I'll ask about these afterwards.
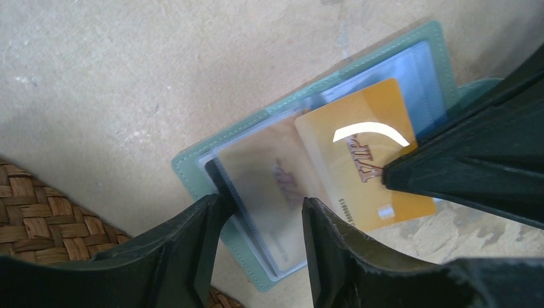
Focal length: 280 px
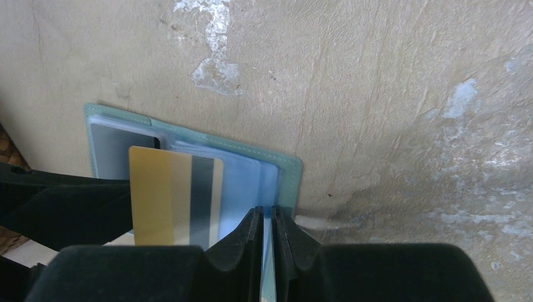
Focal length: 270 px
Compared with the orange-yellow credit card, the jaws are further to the right in the image.
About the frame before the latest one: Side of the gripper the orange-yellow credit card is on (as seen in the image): right
